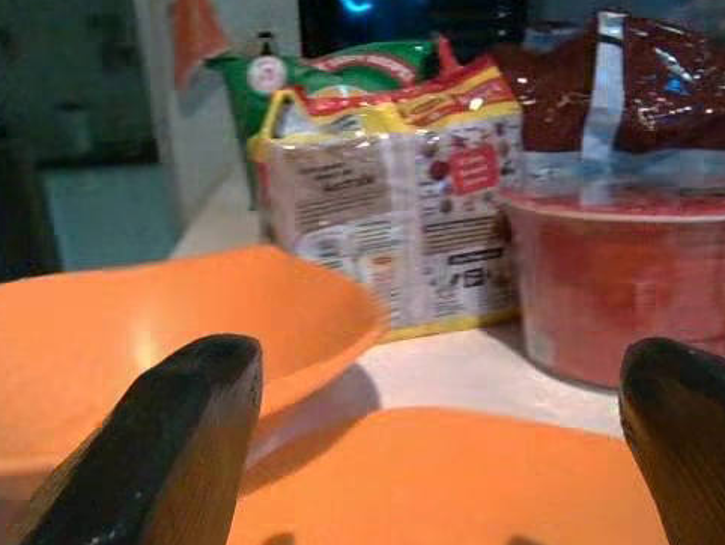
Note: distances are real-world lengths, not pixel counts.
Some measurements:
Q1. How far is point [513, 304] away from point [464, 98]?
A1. 121 millimetres

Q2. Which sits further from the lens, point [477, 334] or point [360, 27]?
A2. Point [360, 27]

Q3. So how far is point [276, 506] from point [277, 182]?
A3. 173 millimetres

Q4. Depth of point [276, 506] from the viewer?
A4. 188 millimetres

